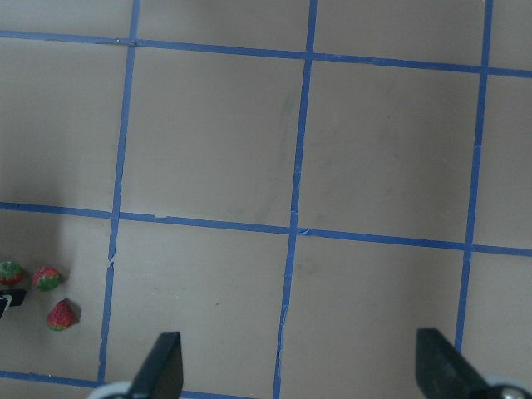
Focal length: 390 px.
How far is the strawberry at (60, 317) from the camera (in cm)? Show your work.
True span ~ 3.2 cm
Endpoints: (55, 306), (65, 328)
Span in the image = sqrt((65 - 55)**2 + (328 - 306)**2) = 24 px
Depth = focal length * true span / span in the image = 390 * 3.2 / 24 = 52.0 cm
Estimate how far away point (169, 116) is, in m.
0.525
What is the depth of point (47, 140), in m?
0.530
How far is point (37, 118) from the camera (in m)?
0.530
